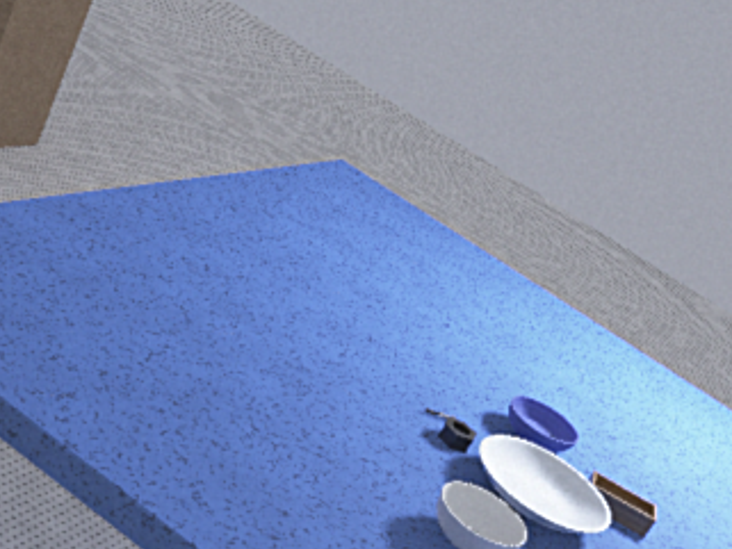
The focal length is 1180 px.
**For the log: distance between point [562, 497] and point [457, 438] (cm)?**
12.0

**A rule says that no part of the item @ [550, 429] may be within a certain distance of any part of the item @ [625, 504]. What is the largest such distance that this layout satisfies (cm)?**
3.8

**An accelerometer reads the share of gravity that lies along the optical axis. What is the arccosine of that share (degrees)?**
71

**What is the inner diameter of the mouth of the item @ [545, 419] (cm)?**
7.7

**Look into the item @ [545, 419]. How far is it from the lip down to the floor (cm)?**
1.9

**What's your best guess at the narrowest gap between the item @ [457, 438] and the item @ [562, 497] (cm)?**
1.1

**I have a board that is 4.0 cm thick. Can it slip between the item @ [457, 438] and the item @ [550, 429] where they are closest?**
Yes.

